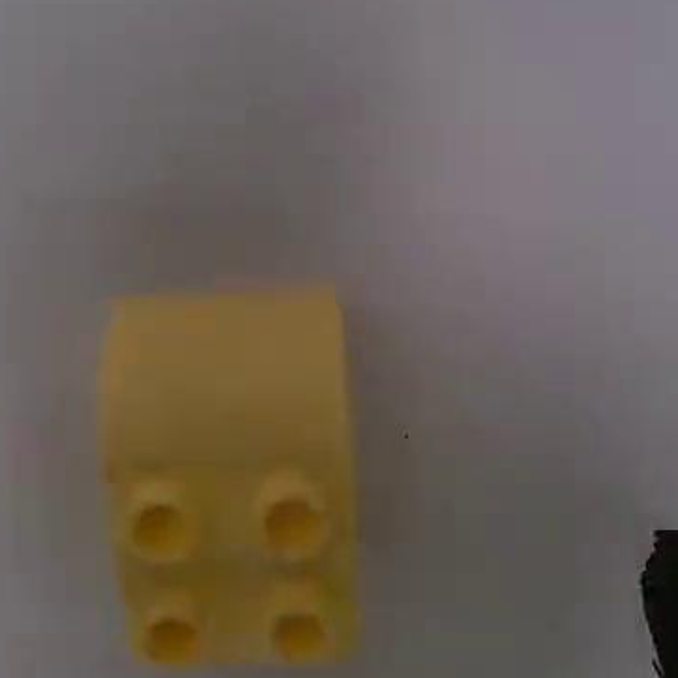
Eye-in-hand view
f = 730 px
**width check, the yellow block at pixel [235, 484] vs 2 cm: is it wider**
yes

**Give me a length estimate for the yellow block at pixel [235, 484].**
about 4.8 cm

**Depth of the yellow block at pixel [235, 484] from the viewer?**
about 9.0 cm

